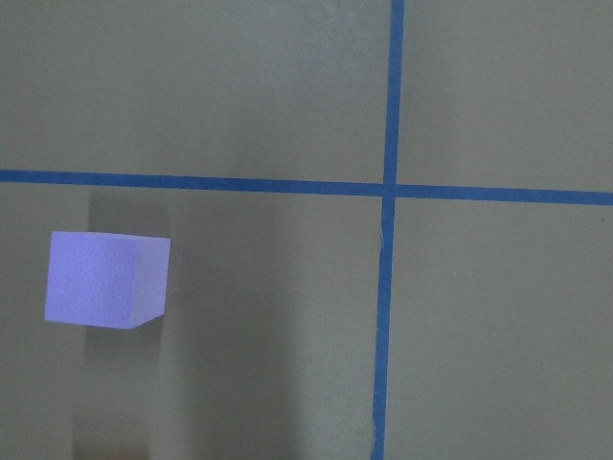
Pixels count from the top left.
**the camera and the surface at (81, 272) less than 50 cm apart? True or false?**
true

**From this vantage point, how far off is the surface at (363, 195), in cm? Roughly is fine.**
35 cm

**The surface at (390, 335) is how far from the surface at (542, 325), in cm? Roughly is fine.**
12 cm

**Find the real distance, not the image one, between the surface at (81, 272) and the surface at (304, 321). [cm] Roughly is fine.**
16 cm

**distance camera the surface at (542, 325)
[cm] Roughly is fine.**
34 cm

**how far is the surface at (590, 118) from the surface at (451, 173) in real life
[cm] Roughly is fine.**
11 cm

